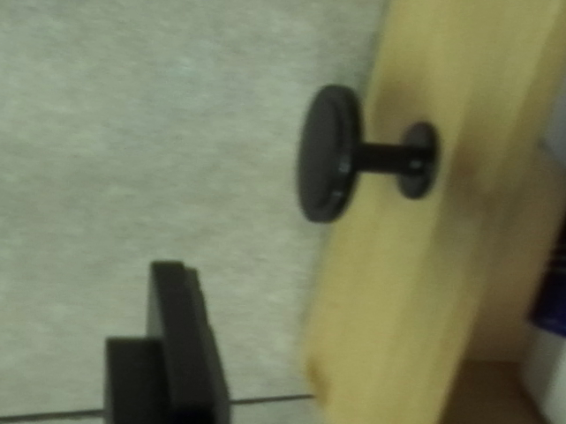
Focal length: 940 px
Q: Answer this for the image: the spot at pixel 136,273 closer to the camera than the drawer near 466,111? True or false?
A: false
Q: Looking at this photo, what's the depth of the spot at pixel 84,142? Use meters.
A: 0.238 meters
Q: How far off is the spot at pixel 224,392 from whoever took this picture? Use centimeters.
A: 11.6 centimeters
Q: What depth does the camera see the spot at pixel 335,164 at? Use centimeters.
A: 20.3 centimeters
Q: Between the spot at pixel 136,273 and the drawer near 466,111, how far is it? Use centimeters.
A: 9.9 centimeters
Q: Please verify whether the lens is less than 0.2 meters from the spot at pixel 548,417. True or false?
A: false
